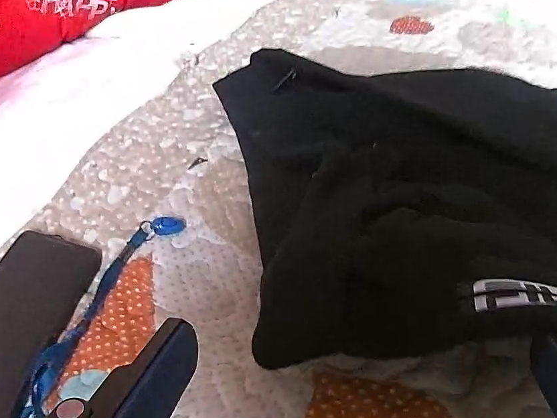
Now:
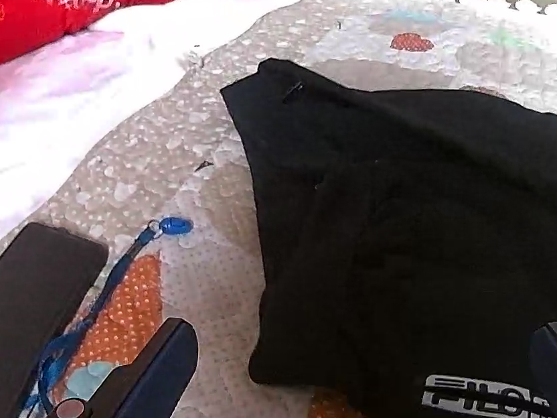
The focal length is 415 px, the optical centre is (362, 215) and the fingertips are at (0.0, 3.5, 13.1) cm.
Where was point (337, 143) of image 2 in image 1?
[333, 130]
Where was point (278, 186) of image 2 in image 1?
[273, 178]
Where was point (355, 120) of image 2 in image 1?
[351, 106]
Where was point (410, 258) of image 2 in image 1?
[411, 245]
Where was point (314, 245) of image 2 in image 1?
[308, 237]
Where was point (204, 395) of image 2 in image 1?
[196, 402]
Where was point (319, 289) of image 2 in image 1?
[312, 284]
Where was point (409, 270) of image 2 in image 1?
[410, 259]
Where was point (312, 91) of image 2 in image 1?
[306, 78]
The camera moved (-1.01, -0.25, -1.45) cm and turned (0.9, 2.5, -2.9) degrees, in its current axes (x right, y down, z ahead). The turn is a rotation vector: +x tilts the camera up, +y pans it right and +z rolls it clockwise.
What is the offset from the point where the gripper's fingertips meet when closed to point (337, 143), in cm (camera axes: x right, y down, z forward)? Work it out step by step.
Same point in image 1: (333, 130)
Lens distortion: small
Without the rotation = (333, 130) rotated by (-0.9, -2.5, 2.9) degrees = (319, 135)
Parallax in x = 319 - 337 = -18 px
Pixels from centre = 319 - 362 = -43 px
Depth = (focal length * move right - pixels from centre * move ahead) / parallax = (415 * (-1.01) - (-43) * (-1.45)) / (-18) = (-419.15 - 62.35) / (-18) = -481.5 / (-18) = 26.8 cm
Right of the camera = (x - centre x) * depth / focal length = (337 - 362) * 26.8 / 415 = -1.6 cm
Down from the camera = (y - centre y) * depth / focal length = (143 - 215) * 26.8 / 415 = -4.6 cm
From the fingertips = (right, down, depth) - fingertips = (-1.6, -4.6, 26.8) - (0.0, 3.5, 13.1) = (-1.6, -8.1, 13.7) cm
Between the fingers? no
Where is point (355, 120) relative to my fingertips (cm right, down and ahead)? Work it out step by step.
Same point in image 1: (351, 106)
Lens distortion: small
Without the rotation = (351, 106) rotated by (-0.9, -2.5, 2.9) degrees = (338, 112)
Parallax in x = 338 - 355 = -17 px
Pixels from centre = 338 - 362 = -24 px
Depth = (focal length * move right - pixels from centre * move ahead) / parallax = (415 * (-1.01) - (-24) * (-1.45)) / (-17) = (-419.15 - 34.8) / (-17) = -453.95 / (-17) = 26.7 cm
Right of the camera = (x - centre x) * depth / focal length = (355 - 362) * 26.7 / 415 = -0.5 cm
Down from the camera = (y - centre y) * depth / focal length = (120 - 215) * 26.7 / 415 = -6.1 cm
From the fingertips = (right, down, depth) - fingertips = (-0.5, -6.1, 26.7) - (0.0, 3.5, 13.1) = (-0.5, -9.6, 13.6) cm
Between the fingers? no
